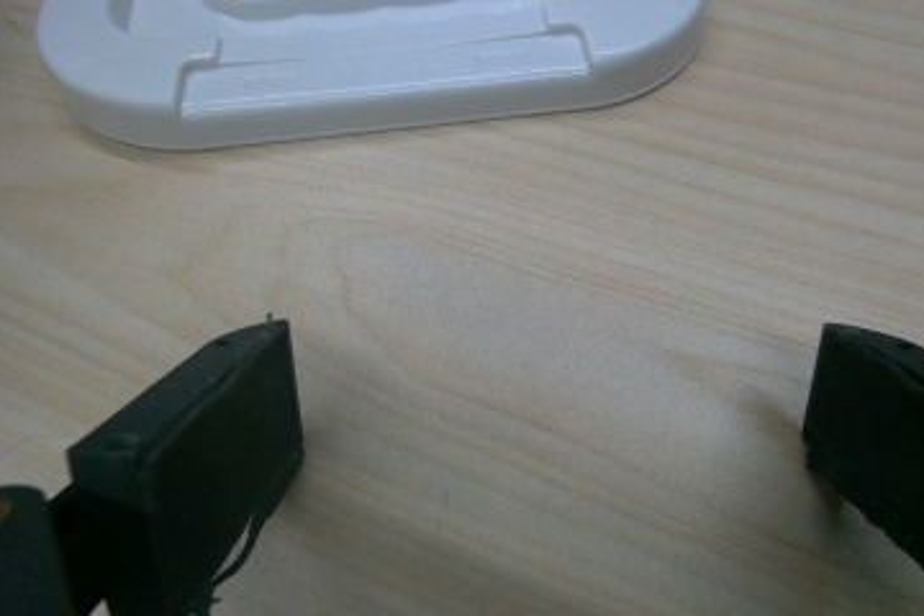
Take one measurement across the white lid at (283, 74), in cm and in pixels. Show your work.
True size ~ 14.4 cm
Edges: (52, 74), (673, 74)
Size in the image = 673 - 52 = 621 px
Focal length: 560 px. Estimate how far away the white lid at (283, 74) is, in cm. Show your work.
Distance from the camera = focal length * true size / size in the image = 560 * 14.4 / 621 = 13.0 cm
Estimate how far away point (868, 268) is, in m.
0.114
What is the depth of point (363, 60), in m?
0.131
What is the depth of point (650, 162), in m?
0.128
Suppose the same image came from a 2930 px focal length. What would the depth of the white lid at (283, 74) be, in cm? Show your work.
Distance from the camera = focal length * true size / size in the image = 2930 * 14.4 / 621 = 67.9 cm
